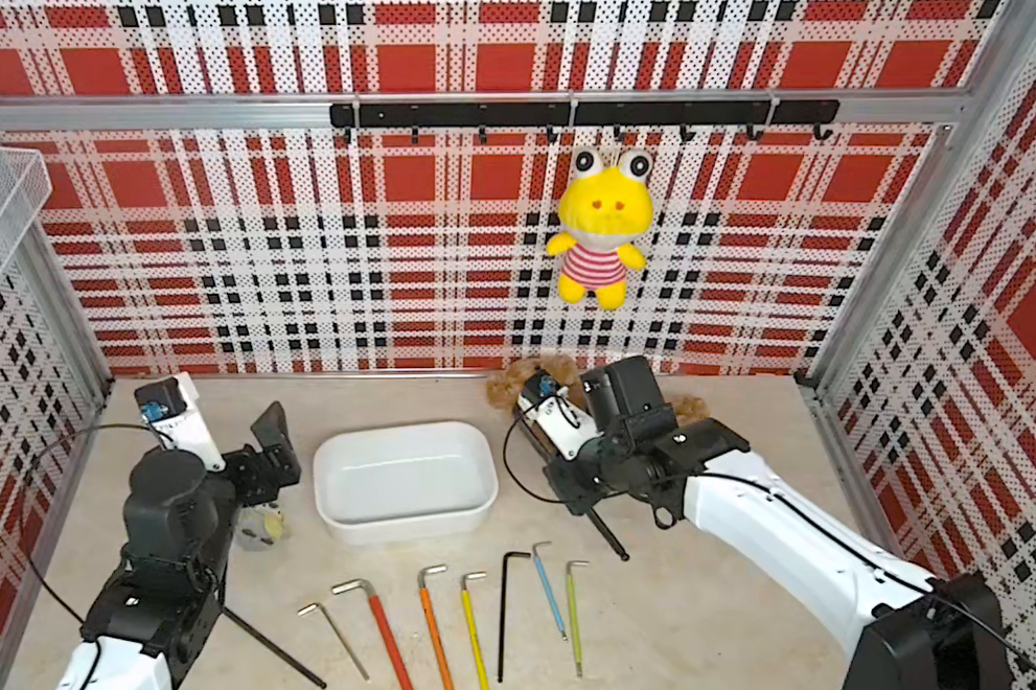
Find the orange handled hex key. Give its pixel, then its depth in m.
(438, 643), 0.943 m
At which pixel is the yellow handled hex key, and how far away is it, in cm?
(474, 630), 95.5 cm
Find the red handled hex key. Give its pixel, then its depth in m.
(383, 625), 0.957 m
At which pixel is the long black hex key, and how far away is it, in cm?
(226, 610), 97.7 cm
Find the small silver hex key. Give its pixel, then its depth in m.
(314, 605), 0.977 m
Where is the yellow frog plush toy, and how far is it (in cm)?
(604, 205), 92.9 cm
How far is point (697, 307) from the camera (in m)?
1.200
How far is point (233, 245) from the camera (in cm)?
110.2
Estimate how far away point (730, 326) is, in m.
1.220
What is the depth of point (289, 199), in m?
1.037
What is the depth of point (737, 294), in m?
1.172
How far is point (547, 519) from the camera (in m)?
1.070
